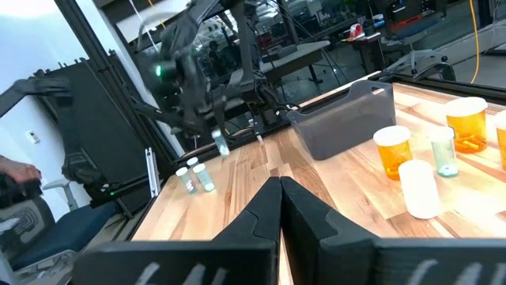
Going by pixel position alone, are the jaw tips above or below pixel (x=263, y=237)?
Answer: Above.
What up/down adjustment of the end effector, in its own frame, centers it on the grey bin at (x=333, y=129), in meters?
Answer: Down: 0.09 meters.
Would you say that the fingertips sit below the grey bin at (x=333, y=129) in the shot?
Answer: Yes.
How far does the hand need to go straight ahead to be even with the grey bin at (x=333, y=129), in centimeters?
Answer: Around 35 centimeters.
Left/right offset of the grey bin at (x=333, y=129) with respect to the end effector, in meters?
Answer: Right: 0.12 meters.
